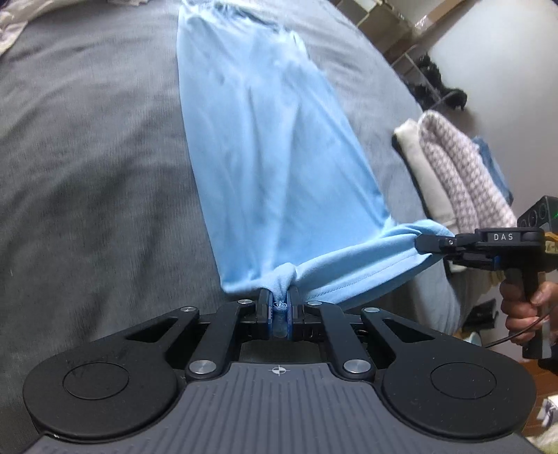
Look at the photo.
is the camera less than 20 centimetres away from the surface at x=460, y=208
no

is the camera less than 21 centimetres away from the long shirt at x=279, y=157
no

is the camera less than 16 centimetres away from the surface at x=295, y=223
no

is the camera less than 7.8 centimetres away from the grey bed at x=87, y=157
no

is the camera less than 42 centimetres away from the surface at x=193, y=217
yes

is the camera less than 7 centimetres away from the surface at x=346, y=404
yes

